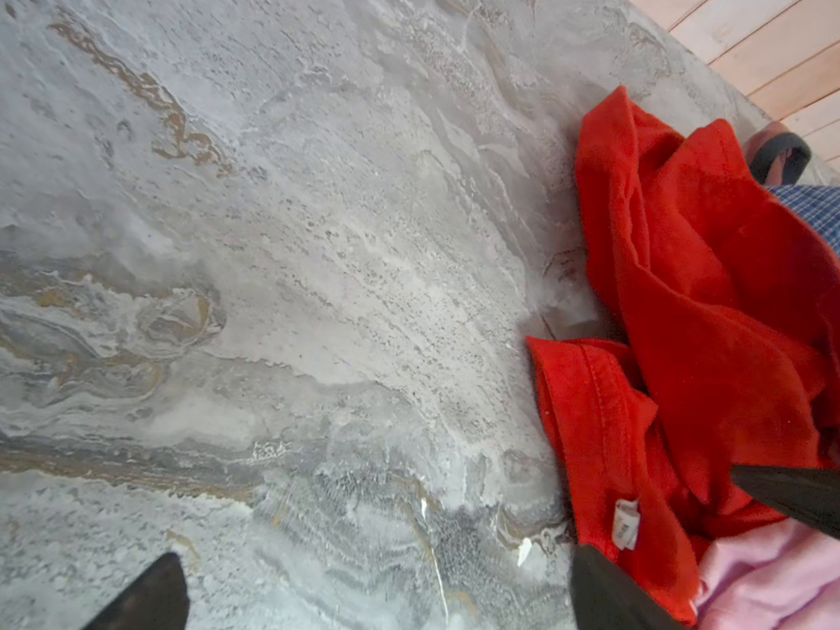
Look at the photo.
The alignment correction needed for the dusty rose cloth near <806, 606> in the gripper's frame is 20.8 centimetres right and 11.5 centimetres down.
The remaining forward travel before the fingers are even with the dusty rose cloth near <806, 606> is 6.2 centimetres.
